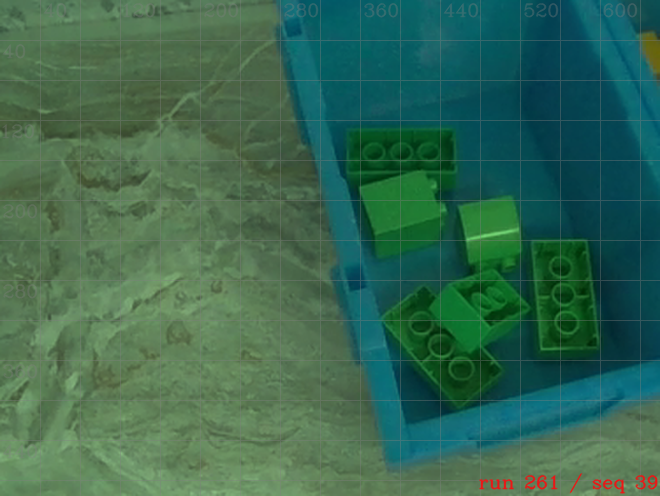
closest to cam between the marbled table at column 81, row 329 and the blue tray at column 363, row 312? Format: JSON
{"estimate": "blue tray"}

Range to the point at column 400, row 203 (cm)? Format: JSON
{"estimate_cm": 38.1}

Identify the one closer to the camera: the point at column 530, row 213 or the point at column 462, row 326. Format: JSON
{"estimate": "point at column 462, row 326"}

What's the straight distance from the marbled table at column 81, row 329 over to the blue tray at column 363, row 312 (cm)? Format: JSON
{"estimate_cm": 20.3}

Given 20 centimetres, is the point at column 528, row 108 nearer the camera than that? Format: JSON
{"estimate": false}

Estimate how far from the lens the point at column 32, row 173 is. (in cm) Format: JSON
{"estimate_cm": 45.8}

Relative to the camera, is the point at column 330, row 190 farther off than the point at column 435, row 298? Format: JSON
{"estimate": false}

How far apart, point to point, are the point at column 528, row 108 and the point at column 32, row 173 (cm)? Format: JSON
{"estimate_cm": 31.1}

